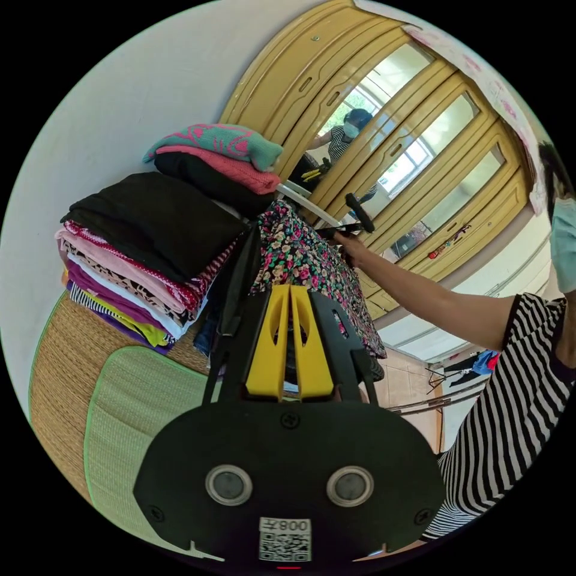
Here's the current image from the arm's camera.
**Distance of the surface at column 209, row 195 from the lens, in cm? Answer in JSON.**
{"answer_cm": 36.6}

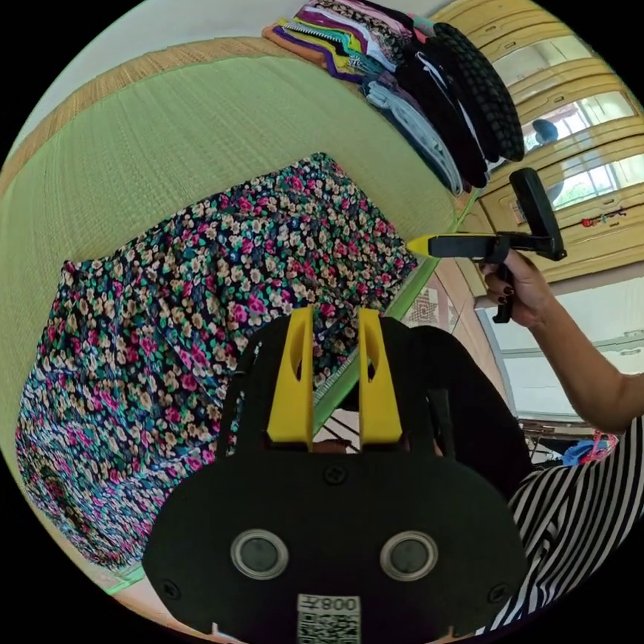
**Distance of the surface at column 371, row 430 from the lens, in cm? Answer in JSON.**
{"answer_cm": 6.3}

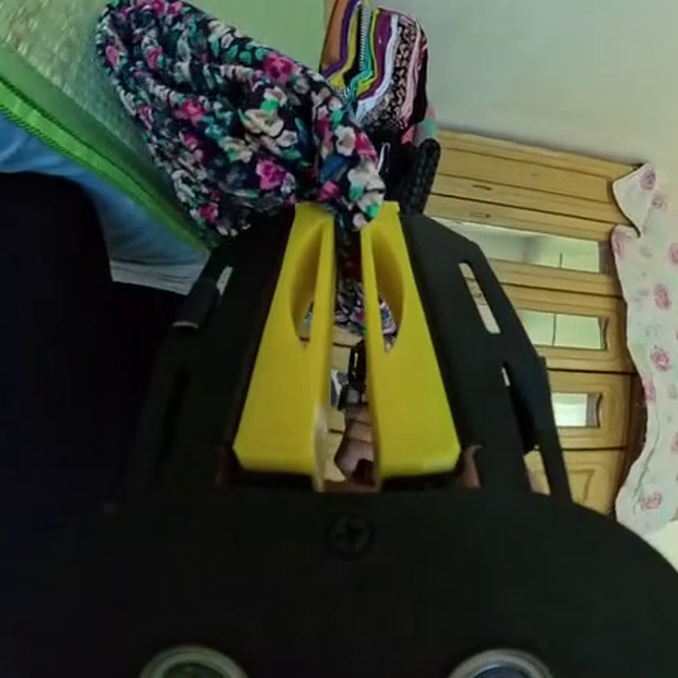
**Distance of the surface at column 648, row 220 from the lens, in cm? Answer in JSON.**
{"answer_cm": 153.9}

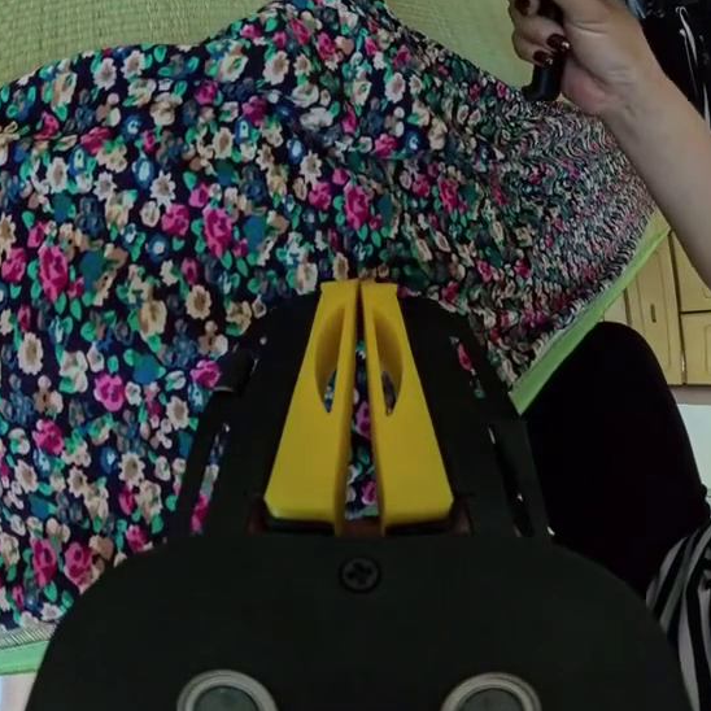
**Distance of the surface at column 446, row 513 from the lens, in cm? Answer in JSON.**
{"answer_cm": 6.7}

